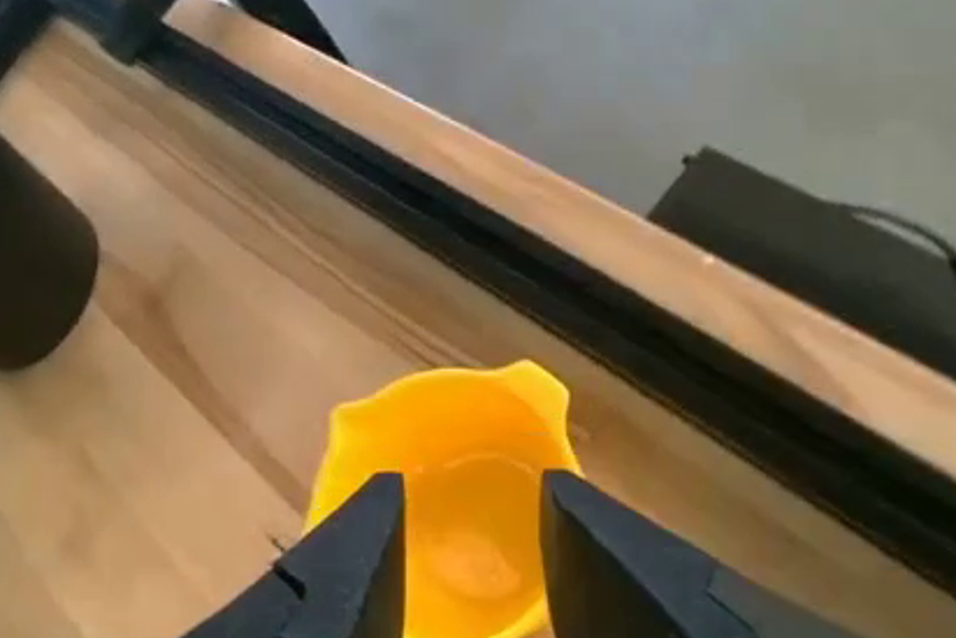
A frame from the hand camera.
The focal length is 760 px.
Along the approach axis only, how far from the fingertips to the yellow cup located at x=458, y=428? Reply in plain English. The approach-axis offset between the TCP and the yellow cup located at x=458, y=428 is 3.8 in.
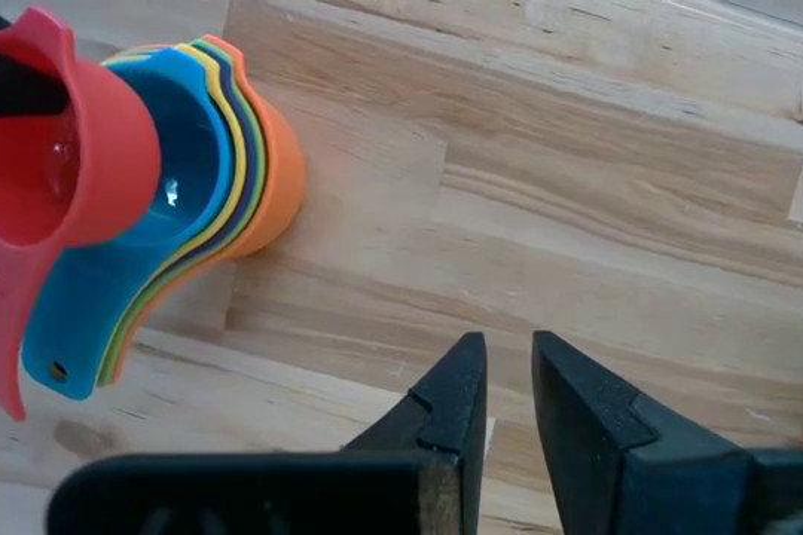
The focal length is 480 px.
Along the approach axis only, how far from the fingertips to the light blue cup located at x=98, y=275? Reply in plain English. The approach-axis offset between the TCP and the light blue cup located at x=98, y=275 is 2.7 in.
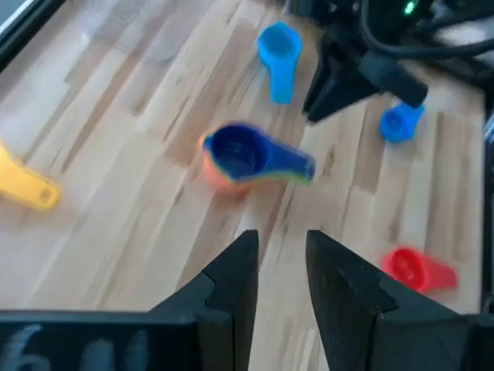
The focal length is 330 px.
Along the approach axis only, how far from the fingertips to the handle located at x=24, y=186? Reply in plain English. The approach-axis offset between the TCP and the handle located at x=24, y=186 is 9.4 in.
